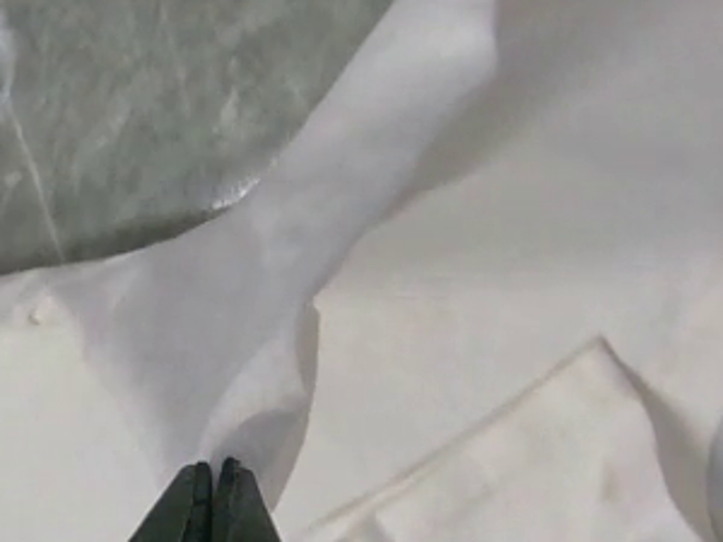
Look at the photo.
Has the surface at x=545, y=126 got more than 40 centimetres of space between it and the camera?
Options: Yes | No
No

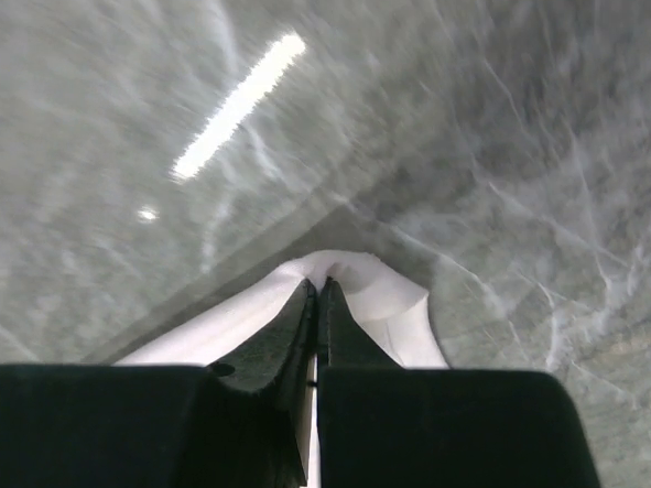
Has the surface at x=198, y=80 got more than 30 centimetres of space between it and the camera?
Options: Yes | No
No

